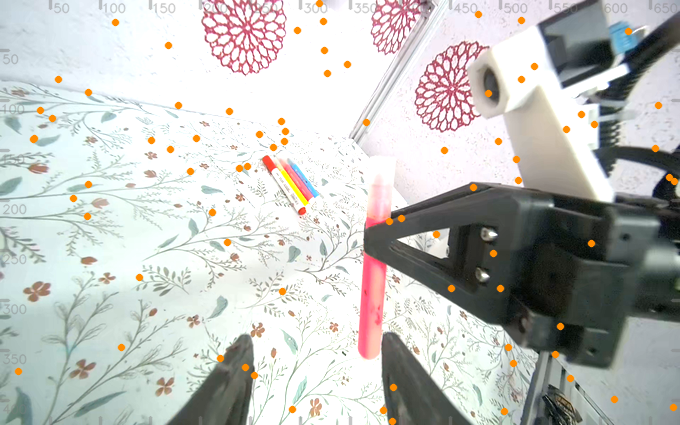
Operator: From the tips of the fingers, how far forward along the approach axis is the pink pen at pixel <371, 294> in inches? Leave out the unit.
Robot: 2.2
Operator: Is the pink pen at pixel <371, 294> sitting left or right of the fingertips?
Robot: right
